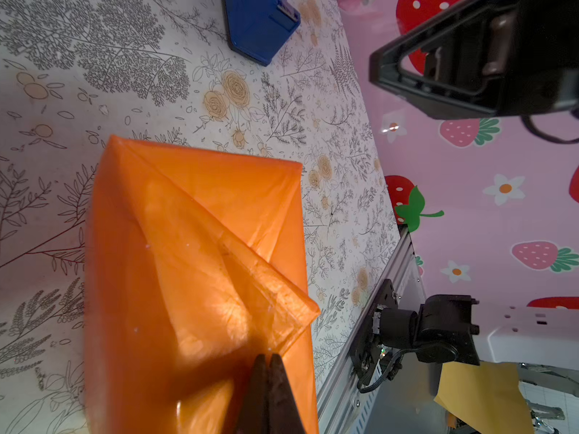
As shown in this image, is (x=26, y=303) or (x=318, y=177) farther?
(x=318, y=177)

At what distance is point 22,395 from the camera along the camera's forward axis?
0.121 metres

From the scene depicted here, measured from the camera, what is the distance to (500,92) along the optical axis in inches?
6.27

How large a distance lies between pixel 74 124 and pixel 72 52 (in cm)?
5.0

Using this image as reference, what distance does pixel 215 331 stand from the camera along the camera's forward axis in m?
0.077

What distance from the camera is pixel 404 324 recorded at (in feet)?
1.355

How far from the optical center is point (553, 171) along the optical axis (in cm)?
50.4

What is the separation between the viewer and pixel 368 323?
0.427 meters

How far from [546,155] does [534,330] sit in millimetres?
349

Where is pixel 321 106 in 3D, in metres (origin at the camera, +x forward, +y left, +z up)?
(0.427, -0.052, 0.174)

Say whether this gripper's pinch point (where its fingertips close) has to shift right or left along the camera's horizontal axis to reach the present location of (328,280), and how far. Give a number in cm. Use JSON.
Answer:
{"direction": "right", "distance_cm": 6.6}

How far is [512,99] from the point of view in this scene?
0.519 ft

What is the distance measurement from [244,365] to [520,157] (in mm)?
654

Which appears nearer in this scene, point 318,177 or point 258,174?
point 258,174

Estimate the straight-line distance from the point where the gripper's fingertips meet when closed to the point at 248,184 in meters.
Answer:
0.067

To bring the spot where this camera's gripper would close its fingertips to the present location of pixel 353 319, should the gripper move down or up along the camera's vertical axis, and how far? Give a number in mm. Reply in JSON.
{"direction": "down", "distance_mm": 107}

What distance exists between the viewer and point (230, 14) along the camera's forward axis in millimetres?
275

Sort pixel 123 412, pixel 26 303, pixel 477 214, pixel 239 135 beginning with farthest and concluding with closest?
pixel 477 214
pixel 239 135
pixel 26 303
pixel 123 412

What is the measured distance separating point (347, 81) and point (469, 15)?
0.402 metres

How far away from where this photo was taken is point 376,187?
566 millimetres

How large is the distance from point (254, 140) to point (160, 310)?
9.82 inches

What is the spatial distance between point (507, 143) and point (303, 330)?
620mm

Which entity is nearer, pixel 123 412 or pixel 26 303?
pixel 123 412

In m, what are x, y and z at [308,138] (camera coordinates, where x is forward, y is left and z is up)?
(0.382, -0.027, 0.112)

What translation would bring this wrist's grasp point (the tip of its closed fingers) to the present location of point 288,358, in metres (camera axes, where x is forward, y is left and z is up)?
(0.009, -0.008, -0.001)

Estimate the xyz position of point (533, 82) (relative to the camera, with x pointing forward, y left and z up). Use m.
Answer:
(0.149, -0.132, 0.068)

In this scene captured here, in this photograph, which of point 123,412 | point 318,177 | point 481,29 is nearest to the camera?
point 123,412
